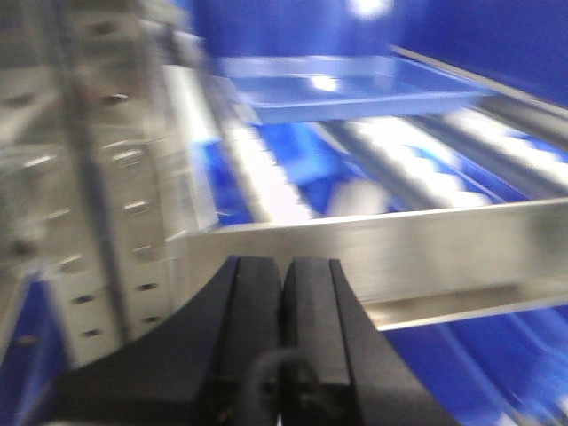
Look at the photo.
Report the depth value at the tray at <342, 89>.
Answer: 0.645 meters
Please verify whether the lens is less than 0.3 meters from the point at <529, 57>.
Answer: no
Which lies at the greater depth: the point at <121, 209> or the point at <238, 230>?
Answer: the point at <121, 209>
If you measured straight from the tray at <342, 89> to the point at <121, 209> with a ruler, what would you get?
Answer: 0.405 meters
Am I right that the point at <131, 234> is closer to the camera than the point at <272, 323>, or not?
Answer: no
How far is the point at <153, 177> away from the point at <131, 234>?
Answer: 0.062 meters
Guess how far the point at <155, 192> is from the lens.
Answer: 0.341 meters
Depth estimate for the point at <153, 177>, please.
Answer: 0.336 meters
